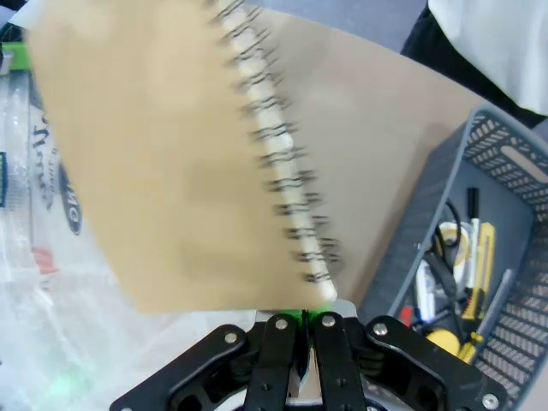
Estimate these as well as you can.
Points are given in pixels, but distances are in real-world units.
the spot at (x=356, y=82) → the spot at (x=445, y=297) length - 12.3 inches
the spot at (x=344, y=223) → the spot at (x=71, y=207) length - 15.4 inches
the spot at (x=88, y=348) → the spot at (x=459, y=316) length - 20.4 inches
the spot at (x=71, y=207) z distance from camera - 15.5 inches
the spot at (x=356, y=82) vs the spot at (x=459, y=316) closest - the spot at (x=459, y=316)
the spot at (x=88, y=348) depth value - 14.3 inches
